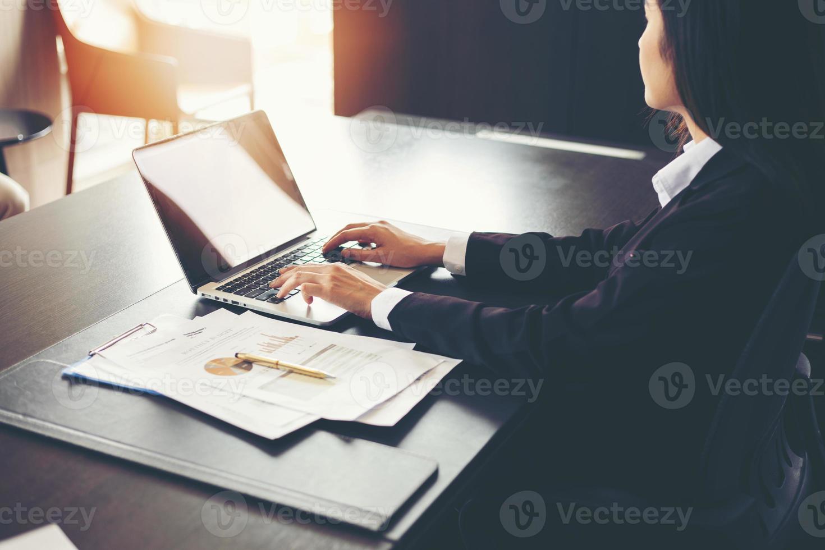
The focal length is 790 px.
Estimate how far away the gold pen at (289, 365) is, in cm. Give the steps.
Opposite edges: (235, 355), (334, 376)
Real size across the line of sight ≈ 12.5 cm
Apparent size = √((334 − 235)² + (376 − 355)²) = 101 px
Depth = focal length × real size / apparent size = 790 × 12.5 / 101 = 97.8 cm
